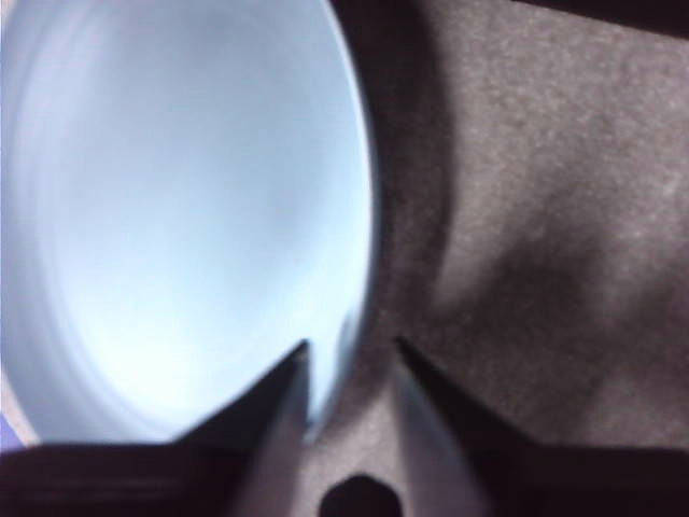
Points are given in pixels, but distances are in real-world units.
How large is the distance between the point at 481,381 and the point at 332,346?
0.129 feet

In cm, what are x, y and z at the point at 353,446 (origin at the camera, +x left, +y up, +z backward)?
(0.0, -5.7, -14.6)

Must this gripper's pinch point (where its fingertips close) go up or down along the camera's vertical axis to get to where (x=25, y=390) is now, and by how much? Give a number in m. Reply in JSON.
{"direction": "down", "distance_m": 0.022}

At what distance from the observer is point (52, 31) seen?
191mm

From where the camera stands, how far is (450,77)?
0.127m

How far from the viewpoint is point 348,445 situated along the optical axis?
5.78 inches

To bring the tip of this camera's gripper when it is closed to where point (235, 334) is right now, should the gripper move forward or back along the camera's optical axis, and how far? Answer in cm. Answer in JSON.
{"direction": "forward", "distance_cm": 2.4}

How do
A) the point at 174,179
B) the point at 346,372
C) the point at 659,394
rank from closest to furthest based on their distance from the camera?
the point at 659,394 < the point at 346,372 < the point at 174,179

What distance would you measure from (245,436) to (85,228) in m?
0.147

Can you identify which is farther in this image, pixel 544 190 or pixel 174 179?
pixel 174 179

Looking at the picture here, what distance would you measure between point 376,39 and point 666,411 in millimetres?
118

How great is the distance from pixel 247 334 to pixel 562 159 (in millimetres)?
97

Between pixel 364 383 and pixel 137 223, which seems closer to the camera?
pixel 364 383

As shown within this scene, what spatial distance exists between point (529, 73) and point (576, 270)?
0.157 ft

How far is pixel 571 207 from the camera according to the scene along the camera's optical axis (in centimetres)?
11.2

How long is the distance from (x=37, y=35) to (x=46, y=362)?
0.426ft

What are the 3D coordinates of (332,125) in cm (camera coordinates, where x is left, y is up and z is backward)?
(0.6, 3.5, -12.8)

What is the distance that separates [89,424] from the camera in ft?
0.579

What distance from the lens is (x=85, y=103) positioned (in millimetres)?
193

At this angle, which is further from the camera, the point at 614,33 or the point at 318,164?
the point at 318,164

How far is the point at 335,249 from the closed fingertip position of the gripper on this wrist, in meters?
0.033

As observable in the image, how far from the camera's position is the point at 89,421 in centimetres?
17.7

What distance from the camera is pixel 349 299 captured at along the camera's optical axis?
0.414 ft

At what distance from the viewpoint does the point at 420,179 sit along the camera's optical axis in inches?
5.20

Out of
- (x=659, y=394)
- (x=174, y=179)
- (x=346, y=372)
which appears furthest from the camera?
(x=174, y=179)

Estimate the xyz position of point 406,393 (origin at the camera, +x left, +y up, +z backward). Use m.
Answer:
(-0.012, -0.031, -0.109)

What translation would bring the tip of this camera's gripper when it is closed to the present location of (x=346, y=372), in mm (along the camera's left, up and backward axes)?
(3, -1, -5)
